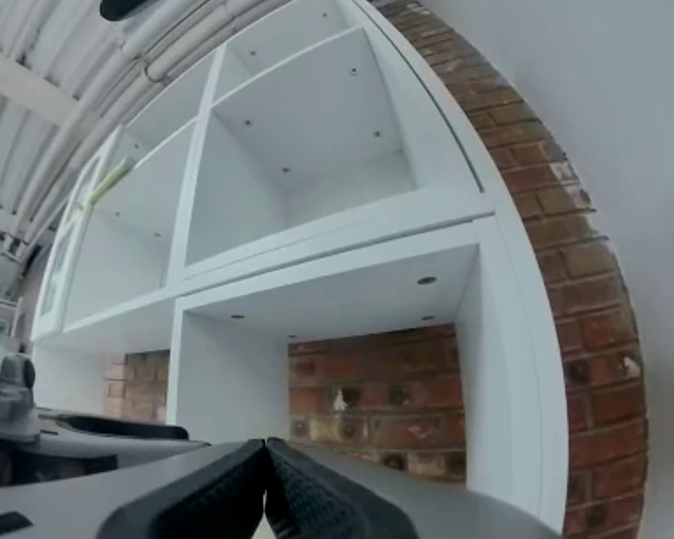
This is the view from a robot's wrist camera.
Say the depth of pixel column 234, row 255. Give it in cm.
23.2 cm
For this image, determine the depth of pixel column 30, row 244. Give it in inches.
60.6 in
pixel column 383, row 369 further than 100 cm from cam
no
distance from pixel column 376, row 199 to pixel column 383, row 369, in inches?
11.8 in
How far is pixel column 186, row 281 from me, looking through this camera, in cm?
24.3 cm
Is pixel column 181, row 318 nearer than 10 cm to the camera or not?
no
